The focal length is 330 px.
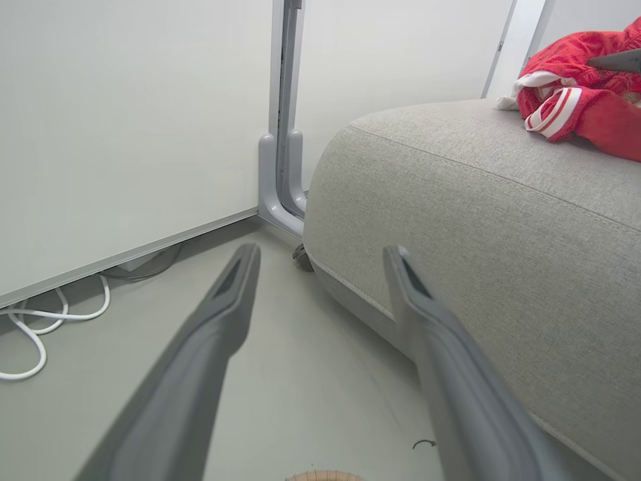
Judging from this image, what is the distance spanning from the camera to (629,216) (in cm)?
25.2

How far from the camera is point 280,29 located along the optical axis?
57.1 cm

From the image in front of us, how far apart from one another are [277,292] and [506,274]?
1.364 feet

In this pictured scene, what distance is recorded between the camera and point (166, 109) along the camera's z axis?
496mm

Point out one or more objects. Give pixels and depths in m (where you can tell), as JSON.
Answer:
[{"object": "white cable", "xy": [33, 335]}, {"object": "grey seat", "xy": [505, 234], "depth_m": 0.299}, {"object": "grey post", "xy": [286, 133], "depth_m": 0.696}]

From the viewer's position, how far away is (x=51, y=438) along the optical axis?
384 millimetres

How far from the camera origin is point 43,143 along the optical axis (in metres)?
0.407

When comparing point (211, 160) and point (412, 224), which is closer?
point (412, 224)

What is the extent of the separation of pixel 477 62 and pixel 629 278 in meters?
1.210

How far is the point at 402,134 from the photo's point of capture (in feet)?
1.282

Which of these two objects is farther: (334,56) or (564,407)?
(334,56)

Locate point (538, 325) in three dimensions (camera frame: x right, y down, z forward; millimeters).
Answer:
(203, 79, 295)

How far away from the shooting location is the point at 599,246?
0.256 meters

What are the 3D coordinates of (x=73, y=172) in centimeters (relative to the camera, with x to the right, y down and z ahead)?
(-33.9, -9.3, 44.6)

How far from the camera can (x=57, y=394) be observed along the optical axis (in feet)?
1.403

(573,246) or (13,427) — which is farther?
(13,427)

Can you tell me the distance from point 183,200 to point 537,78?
0.567 metres

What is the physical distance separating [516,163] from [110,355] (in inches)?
23.00
